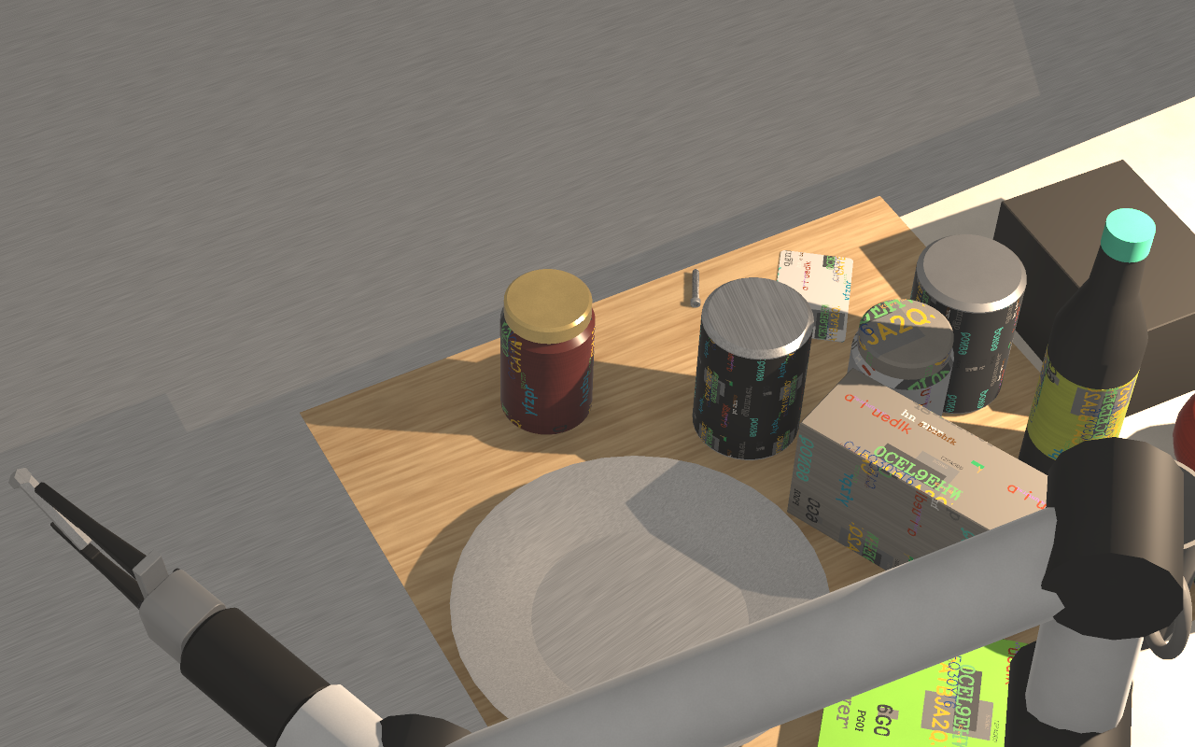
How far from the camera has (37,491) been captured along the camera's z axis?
114.4 cm

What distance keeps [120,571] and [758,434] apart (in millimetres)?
487

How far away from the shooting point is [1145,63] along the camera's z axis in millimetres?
2974

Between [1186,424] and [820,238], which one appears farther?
[820,238]

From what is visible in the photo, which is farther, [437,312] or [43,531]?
[437,312]

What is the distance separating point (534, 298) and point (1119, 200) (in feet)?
1.410

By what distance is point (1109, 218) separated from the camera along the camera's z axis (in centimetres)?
134.7

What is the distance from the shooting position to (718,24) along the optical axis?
9.853 ft

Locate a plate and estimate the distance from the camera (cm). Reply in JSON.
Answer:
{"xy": [618, 575], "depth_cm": 143.8}

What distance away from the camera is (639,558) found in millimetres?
1448

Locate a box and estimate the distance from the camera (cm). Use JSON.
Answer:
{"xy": [901, 476], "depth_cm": 138.7}

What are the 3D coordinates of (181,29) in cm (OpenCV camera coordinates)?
(-55.7, -46.1, 296.5)

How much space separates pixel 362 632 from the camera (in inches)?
91.04

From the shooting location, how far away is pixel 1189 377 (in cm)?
155.1

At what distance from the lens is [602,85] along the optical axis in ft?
9.553

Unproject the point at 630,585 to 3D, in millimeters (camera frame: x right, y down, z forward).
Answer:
(21, 137, 1433)

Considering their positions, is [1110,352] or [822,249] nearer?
[1110,352]

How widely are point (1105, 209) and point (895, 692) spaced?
1.339 ft

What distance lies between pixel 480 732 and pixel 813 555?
42.0 centimetres
